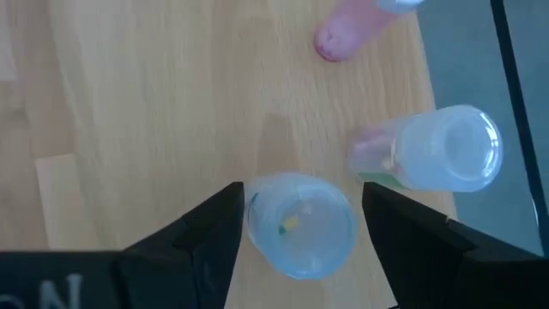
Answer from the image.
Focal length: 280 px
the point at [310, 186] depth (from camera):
3.7 inches
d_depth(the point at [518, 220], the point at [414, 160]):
38.0 inches
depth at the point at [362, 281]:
6.2 inches
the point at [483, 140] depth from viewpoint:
4.3 inches
